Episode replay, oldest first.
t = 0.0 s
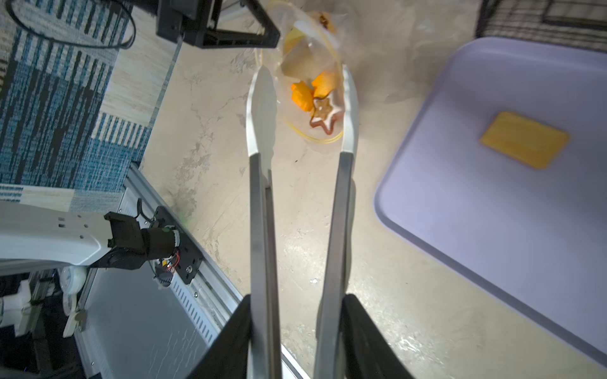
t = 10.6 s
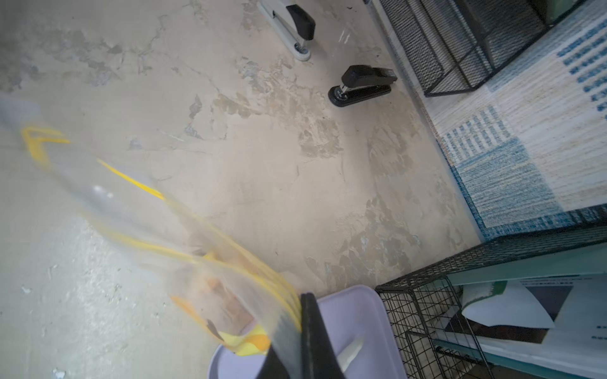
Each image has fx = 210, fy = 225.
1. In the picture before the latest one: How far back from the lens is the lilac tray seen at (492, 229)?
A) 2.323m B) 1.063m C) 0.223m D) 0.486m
C
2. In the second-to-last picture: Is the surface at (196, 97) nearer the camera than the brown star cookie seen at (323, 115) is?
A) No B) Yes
A
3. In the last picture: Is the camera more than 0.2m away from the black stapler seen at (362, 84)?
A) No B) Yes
B
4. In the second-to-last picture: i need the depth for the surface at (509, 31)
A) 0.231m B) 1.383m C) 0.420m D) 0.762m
A
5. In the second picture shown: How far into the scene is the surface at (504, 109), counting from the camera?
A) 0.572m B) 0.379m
B
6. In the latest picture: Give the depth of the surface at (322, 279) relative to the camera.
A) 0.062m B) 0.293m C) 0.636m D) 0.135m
B
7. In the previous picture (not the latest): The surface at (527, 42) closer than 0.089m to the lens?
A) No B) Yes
A
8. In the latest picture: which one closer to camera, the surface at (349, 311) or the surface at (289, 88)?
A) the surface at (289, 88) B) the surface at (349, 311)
B
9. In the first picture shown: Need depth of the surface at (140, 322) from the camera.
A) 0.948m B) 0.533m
B
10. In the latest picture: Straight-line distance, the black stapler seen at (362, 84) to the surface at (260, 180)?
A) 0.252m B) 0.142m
A
